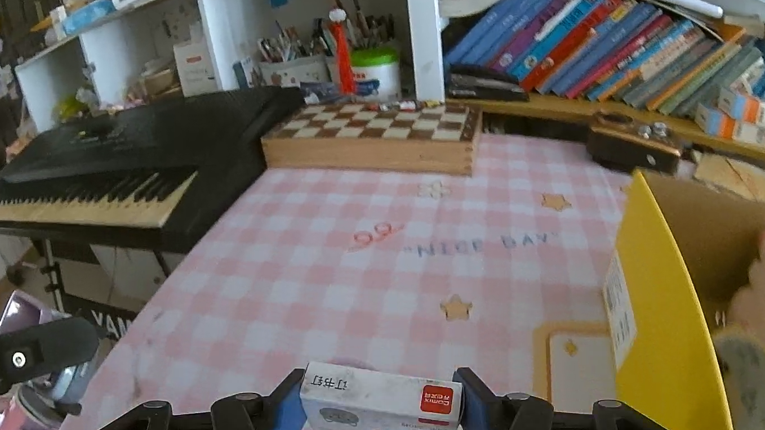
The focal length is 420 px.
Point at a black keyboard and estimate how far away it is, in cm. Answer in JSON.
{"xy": [148, 175], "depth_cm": 57.4}
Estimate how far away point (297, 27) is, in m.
0.79
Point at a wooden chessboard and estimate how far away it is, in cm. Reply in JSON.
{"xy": [348, 135], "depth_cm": 51.4}
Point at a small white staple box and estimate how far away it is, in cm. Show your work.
Pixel: (348, 402)
Opposite edges: (300, 396), (459, 418)
Size in the image = √((459 − 300)² + (418 − 396)²) = 161 px
Real size ≈ 4.7 cm
Distance = focal length × real size / size in the image = 420 × 4.7 / 161 = 12.3 cm
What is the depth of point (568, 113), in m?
0.56
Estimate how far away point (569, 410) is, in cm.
25.5
